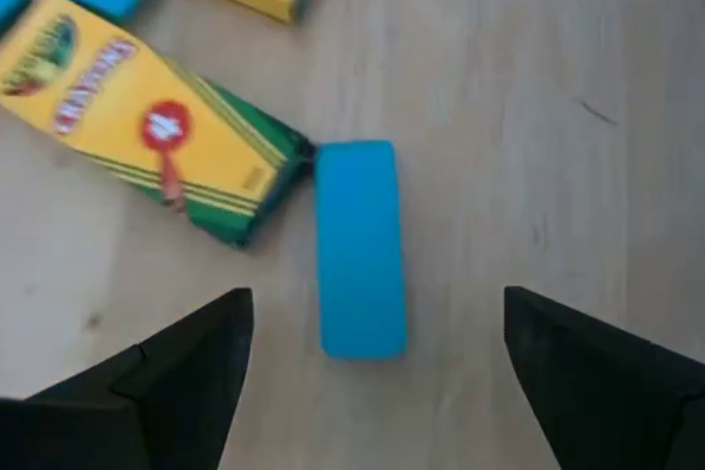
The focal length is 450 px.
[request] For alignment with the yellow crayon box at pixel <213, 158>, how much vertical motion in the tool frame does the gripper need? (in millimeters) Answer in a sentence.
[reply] Looking through the wrist camera, the vertical separation between the gripper's forward line and the yellow crayon box at pixel <213, 158> is 31mm up.
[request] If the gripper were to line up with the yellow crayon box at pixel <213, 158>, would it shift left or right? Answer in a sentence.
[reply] The yellow crayon box at pixel <213, 158> lies to the gripper's left.
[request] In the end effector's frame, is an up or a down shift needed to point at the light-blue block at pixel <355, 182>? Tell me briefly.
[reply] The gripper should go up.
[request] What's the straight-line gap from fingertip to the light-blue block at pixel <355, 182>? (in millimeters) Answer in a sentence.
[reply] Measured at the fingertips, my distance to the light-blue block at pixel <355, 182> is 31mm.
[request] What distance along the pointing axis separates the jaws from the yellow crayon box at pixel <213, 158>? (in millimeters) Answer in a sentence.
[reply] The remaining forward travel before the fingers are even with the yellow crayon box at pixel <213, 158> is 20mm.
